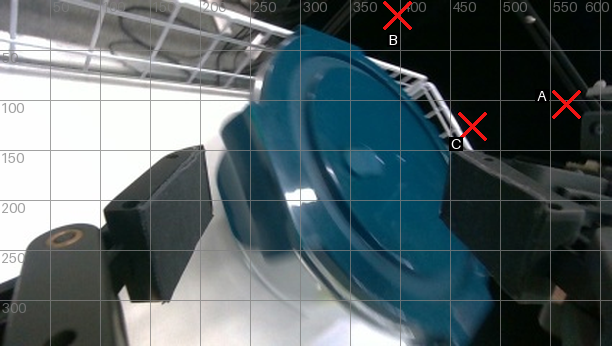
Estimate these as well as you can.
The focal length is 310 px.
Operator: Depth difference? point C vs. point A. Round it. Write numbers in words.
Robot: Sixteen centimetres
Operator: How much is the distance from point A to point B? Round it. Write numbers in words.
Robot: Sixty-five centimetres
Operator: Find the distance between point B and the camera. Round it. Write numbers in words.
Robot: One hundred twenty centimetres
